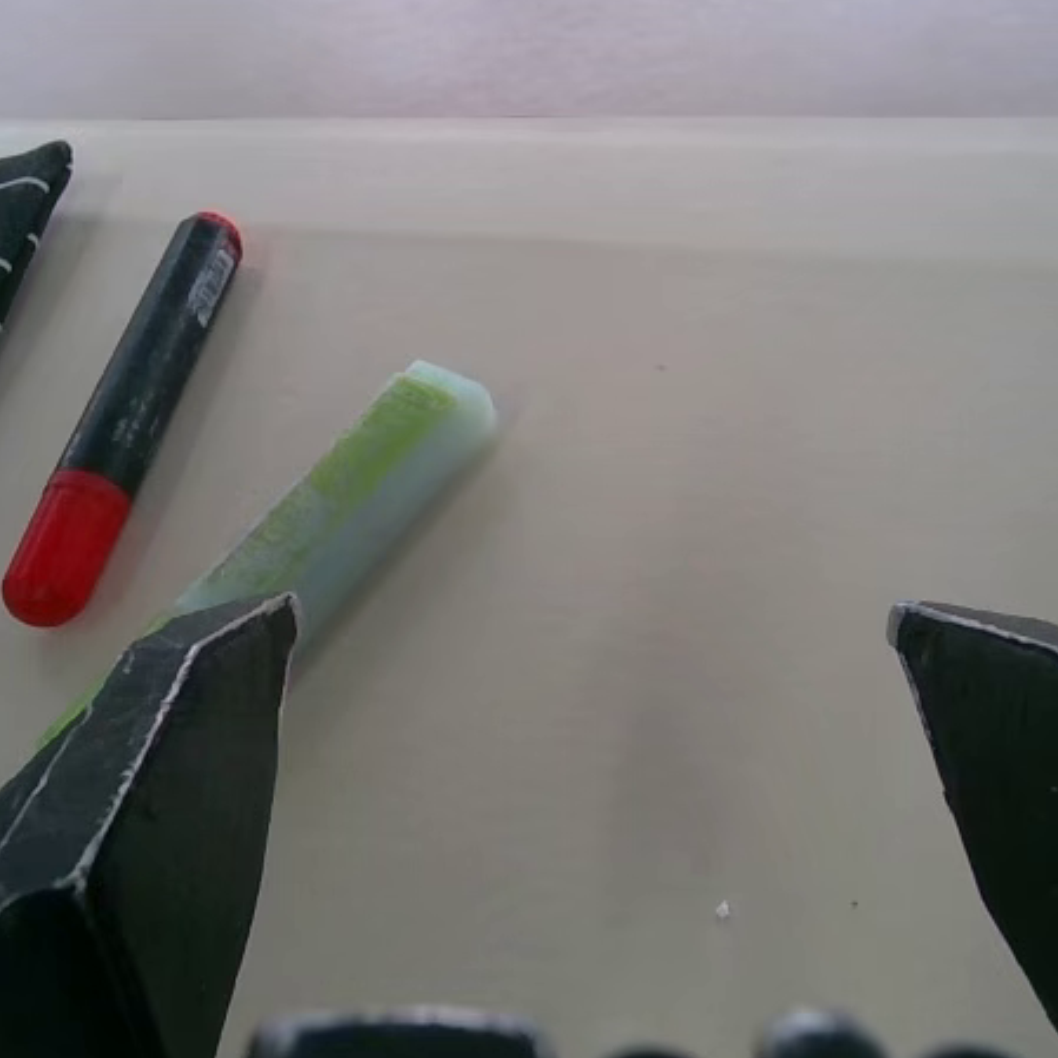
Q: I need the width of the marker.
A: 18 millimetres
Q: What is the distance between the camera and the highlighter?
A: 186 millimetres
